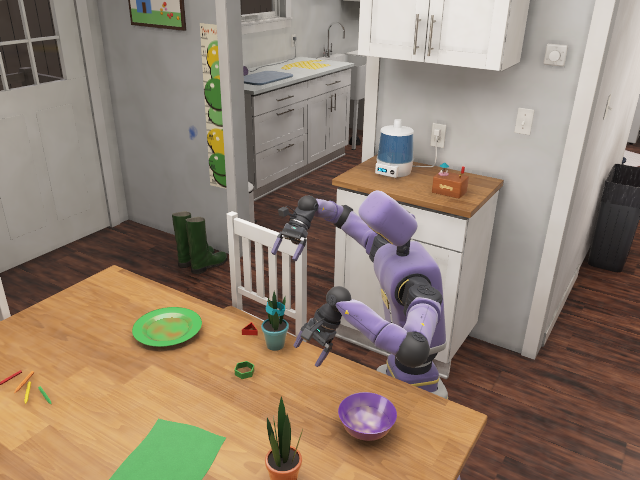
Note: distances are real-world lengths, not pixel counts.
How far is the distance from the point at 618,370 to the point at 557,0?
5.919ft

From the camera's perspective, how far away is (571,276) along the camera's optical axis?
3.528m

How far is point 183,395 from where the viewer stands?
161.5 centimetres

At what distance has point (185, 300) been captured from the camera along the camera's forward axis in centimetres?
205.1

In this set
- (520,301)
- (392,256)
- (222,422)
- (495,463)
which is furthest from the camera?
(520,301)

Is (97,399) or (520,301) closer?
(97,399)

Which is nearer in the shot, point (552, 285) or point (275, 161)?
point (552, 285)

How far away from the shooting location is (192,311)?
1958 millimetres

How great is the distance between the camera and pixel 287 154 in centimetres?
499.4

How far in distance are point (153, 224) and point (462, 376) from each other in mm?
2542

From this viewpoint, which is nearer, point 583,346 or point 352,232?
point 352,232

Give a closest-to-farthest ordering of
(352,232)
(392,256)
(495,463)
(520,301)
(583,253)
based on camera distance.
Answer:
(392,256)
(352,232)
(495,463)
(520,301)
(583,253)

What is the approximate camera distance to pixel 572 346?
308.5cm

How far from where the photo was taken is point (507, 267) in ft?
9.460

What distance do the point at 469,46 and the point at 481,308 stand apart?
1.378 meters

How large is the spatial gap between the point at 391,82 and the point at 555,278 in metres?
1.257

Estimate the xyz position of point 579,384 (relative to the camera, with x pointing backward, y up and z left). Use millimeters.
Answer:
(-2813, -701, -1259)

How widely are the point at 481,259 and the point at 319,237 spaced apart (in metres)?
1.614

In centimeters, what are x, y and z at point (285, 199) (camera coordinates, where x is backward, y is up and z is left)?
(-484.7, 33.9, 28.9)

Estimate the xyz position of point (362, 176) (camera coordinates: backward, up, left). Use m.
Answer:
(-2.734, 0.300, -0.201)

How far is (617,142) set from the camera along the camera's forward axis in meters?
3.892

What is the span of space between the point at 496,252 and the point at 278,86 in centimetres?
245.3

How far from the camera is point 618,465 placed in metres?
2.369
